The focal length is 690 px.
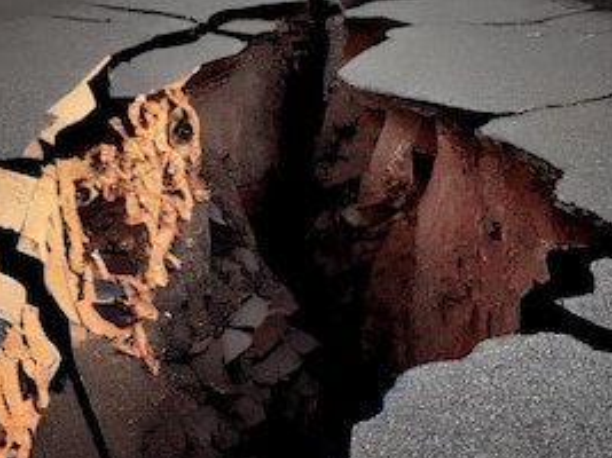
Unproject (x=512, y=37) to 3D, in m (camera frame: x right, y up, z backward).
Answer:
(1.37, 1.27, -4.43)

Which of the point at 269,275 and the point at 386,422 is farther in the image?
the point at 269,275

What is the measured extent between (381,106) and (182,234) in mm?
1356

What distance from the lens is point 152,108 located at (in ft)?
12.2

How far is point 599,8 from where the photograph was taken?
18.3 feet

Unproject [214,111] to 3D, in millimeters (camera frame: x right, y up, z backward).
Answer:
(-635, 832, -4762)

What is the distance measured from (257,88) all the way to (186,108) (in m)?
1.10

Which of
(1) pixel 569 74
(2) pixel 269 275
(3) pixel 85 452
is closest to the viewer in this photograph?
(3) pixel 85 452

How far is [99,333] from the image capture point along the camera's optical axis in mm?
2771

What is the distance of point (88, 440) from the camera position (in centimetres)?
234

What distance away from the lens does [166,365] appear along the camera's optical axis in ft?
10.5

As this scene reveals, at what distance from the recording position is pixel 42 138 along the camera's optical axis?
2.68 meters

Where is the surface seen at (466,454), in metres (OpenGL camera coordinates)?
(0.27, -0.37, -1.19)

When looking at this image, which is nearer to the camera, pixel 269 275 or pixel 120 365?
pixel 120 365

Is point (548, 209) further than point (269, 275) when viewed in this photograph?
No

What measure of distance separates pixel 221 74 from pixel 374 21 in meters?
1.34

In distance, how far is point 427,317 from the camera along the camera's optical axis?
13.1 feet

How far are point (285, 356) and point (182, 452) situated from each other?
1135mm

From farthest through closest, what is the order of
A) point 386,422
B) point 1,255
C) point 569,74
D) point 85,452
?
point 569,74
point 85,452
point 1,255
point 386,422

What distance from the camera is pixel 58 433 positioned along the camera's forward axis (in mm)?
2156

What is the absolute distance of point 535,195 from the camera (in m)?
2.57

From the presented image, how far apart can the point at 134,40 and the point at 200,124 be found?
711 millimetres

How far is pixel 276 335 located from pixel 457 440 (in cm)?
288
